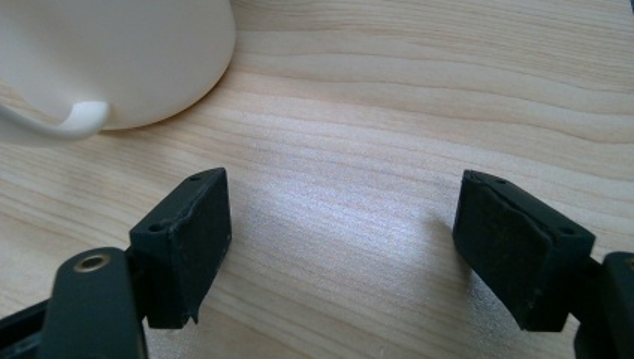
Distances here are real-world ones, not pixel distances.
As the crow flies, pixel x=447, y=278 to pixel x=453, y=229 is 1.5 cm.
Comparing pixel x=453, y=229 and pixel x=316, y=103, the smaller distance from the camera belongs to pixel x=453, y=229.
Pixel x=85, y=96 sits 9.9 cm from the camera.
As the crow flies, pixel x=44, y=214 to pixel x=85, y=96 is 4.3 cm.
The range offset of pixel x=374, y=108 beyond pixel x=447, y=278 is 3.1 cm.
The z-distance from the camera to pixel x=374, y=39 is 14.8 cm.
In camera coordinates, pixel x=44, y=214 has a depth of 10.8 cm.
